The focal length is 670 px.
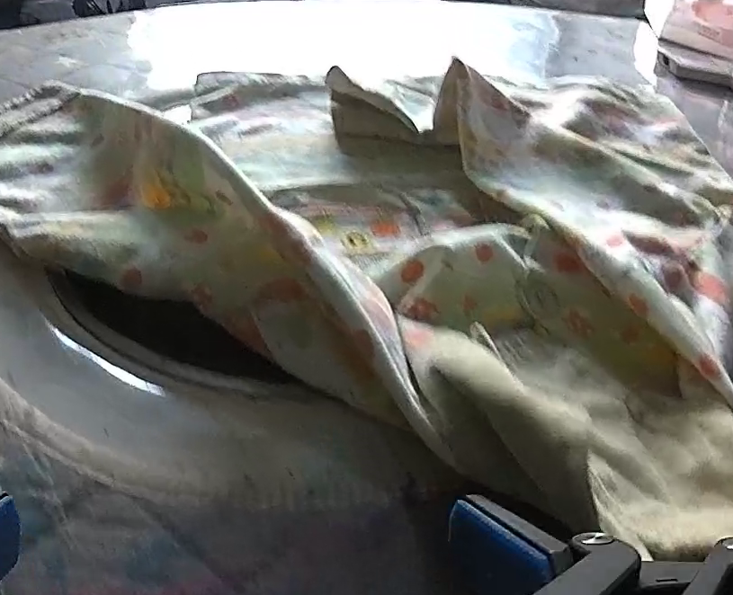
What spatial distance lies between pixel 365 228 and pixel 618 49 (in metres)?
0.423

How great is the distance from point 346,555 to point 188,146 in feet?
0.553

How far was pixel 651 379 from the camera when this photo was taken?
8.76 inches

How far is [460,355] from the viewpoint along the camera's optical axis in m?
0.198

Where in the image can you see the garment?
(377, 254)

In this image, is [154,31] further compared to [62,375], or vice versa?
[154,31]

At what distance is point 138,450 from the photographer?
0.654 feet

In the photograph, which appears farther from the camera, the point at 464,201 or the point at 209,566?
the point at 464,201

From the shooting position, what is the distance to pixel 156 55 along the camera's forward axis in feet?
1.509

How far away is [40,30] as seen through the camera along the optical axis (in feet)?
1.695

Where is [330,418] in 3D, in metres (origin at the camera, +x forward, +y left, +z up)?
(0.220, 0.012, -0.040)

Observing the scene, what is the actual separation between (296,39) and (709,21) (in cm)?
45.0

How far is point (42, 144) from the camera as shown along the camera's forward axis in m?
0.341

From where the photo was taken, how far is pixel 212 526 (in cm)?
18.3

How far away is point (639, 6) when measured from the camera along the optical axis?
186.1 centimetres

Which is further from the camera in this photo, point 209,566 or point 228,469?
point 228,469

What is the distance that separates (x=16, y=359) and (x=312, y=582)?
5.42 inches

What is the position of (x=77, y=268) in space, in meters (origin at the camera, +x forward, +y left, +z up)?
(0.252, 0.115, 0.013)
